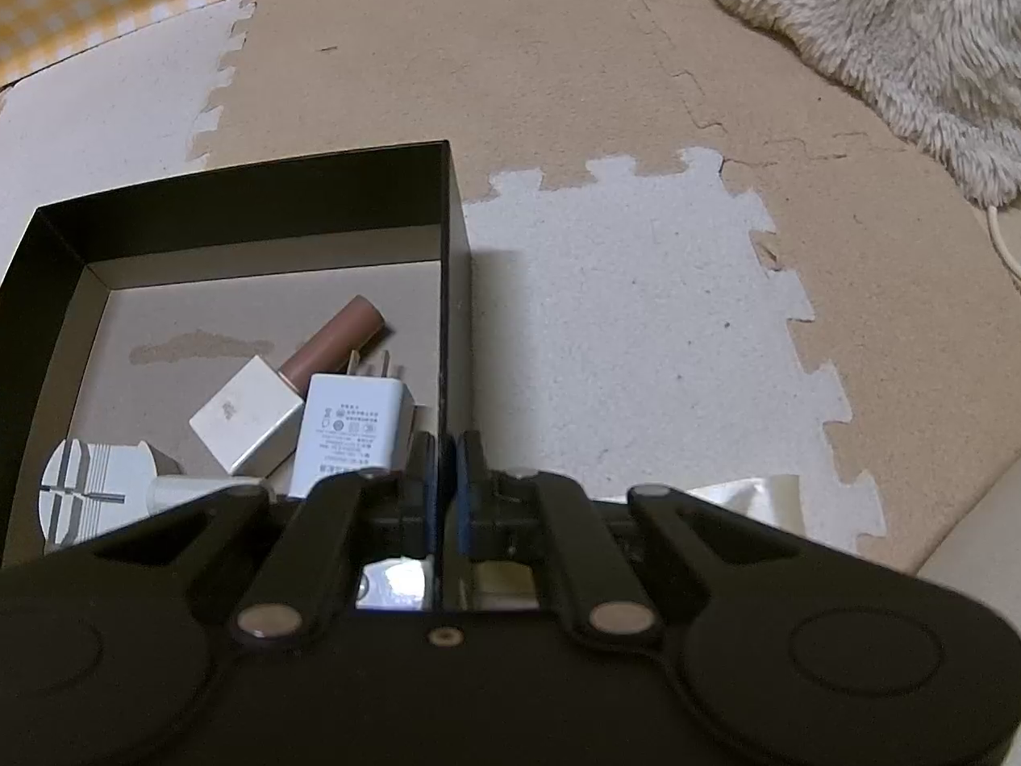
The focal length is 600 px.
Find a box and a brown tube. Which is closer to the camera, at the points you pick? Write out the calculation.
Box: at (135, 297), depth ≈ 27.5 cm
Brown tube: at (327, 349), depth ≈ 22.3 cm
Compare the depths: 22.3 < 27.5
Answer: brown tube
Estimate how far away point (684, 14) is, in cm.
34.6
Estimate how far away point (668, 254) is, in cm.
24.7
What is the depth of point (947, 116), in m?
0.236
